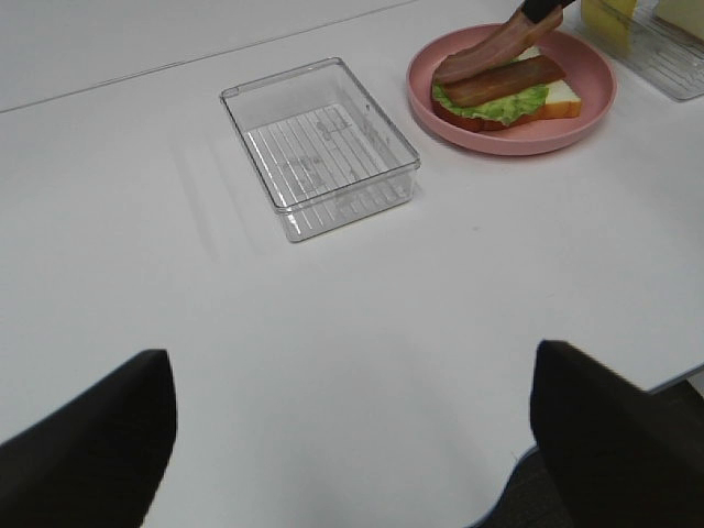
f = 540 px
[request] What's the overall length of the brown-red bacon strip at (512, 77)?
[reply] 12.3 cm
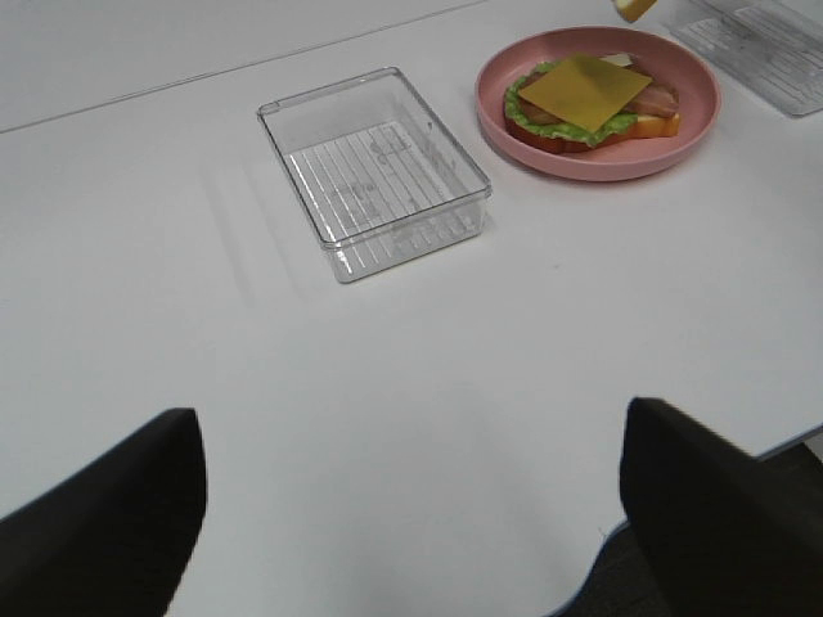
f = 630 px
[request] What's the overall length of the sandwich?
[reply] 15.3 cm
